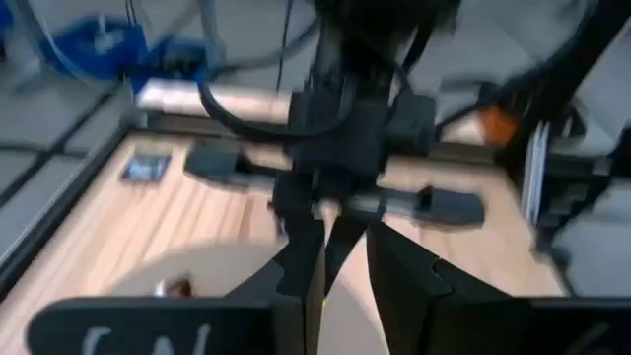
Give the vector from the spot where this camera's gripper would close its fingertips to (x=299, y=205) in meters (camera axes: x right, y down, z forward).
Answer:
(-0.021, -0.004, 0.078)

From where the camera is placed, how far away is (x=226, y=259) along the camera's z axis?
0.43 meters

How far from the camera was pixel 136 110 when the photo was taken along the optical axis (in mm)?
613

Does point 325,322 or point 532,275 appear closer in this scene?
point 325,322

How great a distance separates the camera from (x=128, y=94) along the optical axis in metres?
2.13

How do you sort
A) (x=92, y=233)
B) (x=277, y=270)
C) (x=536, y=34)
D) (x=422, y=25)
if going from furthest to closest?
(x=536, y=34)
(x=92, y=233)
(x=422, y=25)
(x=277, y=270)

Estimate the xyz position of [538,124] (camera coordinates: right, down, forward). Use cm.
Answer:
(37.7, -9.5, 54.0)

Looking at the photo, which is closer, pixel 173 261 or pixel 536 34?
pixel 173 261

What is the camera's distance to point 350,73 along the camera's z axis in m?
0.19

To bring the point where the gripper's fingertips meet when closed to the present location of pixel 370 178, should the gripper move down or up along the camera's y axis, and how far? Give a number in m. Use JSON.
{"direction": "up", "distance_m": 0.020}

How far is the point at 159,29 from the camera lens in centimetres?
278.3

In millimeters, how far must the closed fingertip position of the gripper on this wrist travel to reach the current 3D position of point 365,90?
110

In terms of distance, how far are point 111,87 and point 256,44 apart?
121.1cm

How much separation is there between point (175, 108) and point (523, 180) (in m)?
0.68

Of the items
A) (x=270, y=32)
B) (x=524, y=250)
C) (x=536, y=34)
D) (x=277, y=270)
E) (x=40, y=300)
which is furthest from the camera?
(x=536, y=34)

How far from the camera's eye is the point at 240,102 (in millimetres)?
694

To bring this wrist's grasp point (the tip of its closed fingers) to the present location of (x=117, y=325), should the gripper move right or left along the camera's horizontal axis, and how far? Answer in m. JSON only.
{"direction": "left", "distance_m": 0.032}

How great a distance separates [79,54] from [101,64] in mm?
136

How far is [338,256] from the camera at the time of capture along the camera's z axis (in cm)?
19.3

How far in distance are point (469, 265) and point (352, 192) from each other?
358mm

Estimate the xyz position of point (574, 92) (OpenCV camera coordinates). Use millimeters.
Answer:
(399, -137, 491)

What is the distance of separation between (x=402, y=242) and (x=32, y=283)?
0.49 m

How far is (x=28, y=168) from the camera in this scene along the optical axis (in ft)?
5.28

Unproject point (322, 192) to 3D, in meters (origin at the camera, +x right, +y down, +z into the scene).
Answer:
(0.003, 0.007, 0.192)

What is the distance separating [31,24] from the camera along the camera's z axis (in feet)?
6.95

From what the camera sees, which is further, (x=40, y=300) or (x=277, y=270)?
(x=40, y=300)

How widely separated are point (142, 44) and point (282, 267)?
2.83m
